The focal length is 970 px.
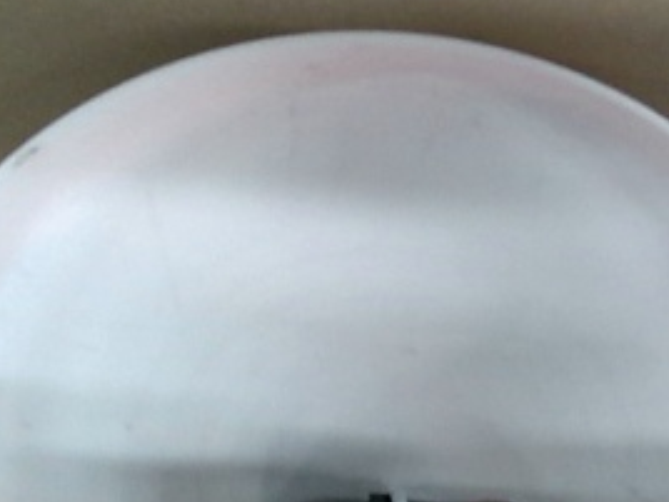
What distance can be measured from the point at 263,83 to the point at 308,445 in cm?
7.3

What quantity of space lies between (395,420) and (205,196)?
5.7 cm

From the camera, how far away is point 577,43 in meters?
0.166

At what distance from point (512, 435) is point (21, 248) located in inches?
3.85

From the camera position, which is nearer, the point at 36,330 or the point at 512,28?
the point at 512,28

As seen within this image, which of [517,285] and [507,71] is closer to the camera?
[507,71]

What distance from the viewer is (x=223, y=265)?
0.603ft

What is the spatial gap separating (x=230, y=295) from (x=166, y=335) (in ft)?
0.050

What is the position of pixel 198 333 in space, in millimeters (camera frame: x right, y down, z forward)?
(-25, 16, 189)

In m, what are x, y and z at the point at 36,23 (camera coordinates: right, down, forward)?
(-0.051, -0.040, 0.177)

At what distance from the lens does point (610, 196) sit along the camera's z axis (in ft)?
0.556

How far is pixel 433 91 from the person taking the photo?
16.5 centimetres

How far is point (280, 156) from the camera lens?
17.5cm

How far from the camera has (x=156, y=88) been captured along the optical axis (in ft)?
0.516

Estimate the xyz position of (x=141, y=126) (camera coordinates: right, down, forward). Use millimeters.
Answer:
(-32, -21, 168)

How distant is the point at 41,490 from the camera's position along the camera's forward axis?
201 millimetres

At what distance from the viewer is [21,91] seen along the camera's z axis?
18.0cm

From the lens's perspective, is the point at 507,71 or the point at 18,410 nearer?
the point at 507,71

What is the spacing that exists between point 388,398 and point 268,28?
0.073m

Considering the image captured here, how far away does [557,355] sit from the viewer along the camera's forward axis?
7.18 inches
